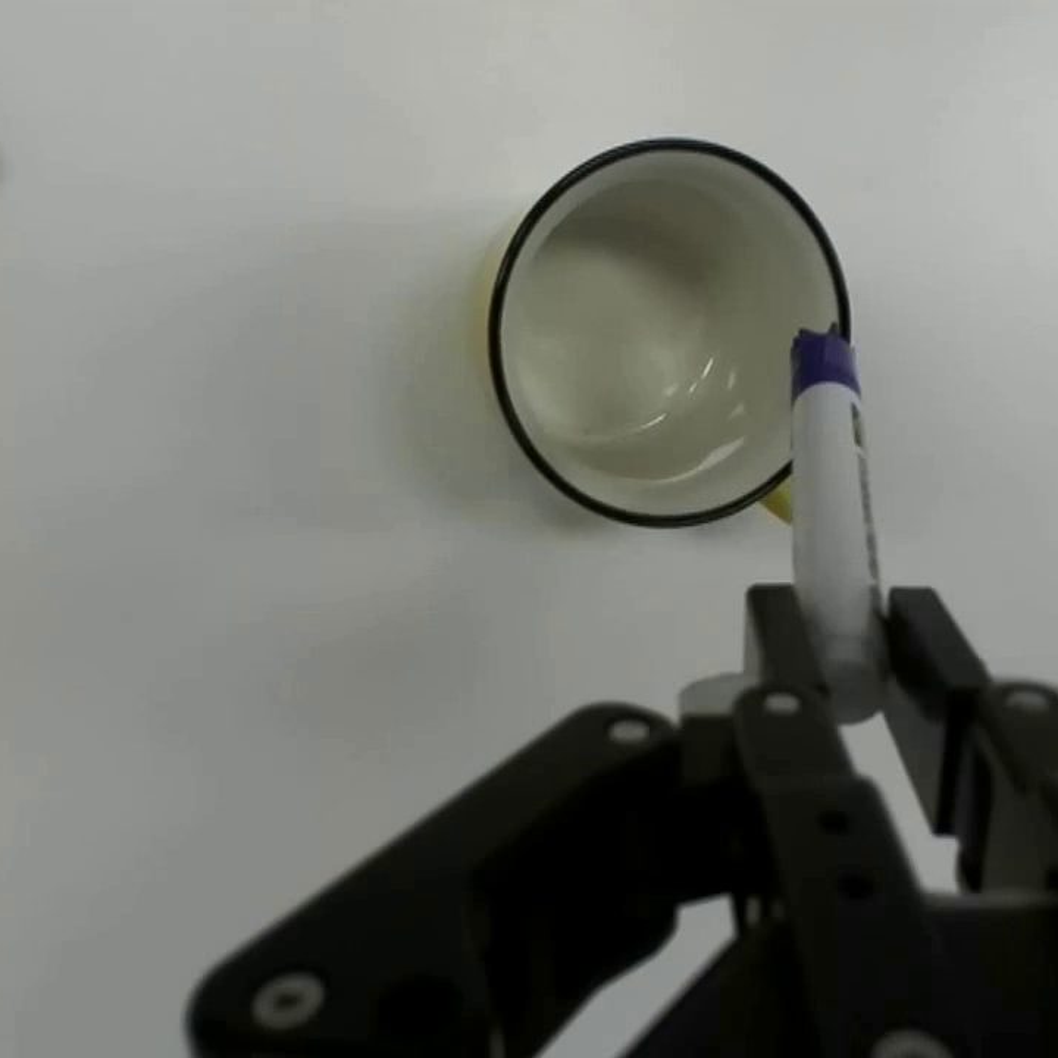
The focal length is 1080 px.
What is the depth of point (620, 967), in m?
0.118
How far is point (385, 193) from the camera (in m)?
0.325
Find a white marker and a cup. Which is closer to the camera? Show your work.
White marker: pixel (835, 545), depth ≈ 18.2 cm
Cup: pixel (666, 276), depth ≈ 34.6 cm
Comparison: 18.2 < 34.6
Closer to the camera: white marker
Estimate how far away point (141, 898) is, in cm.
35.4
